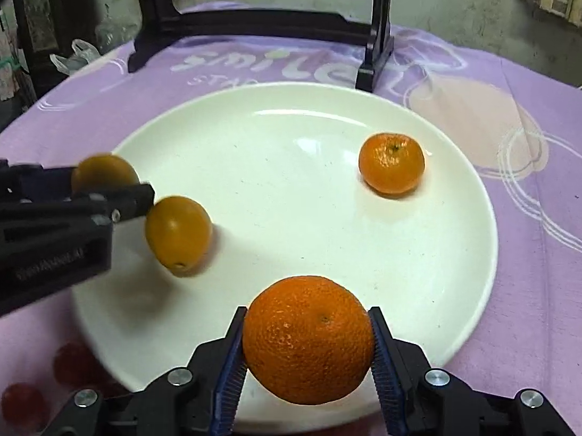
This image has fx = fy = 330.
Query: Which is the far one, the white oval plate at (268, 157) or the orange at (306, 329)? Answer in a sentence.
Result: Of the white oval plate at (268, 157) and the orange at (306, 329), the one farther from the camera is the white oval plate.
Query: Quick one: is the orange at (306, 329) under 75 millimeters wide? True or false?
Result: True.
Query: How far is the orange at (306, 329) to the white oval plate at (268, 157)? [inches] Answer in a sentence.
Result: The real-world distance between the orange at (306, 329) and the white oval plate at (268, 157) is approximately 6.8 inches.
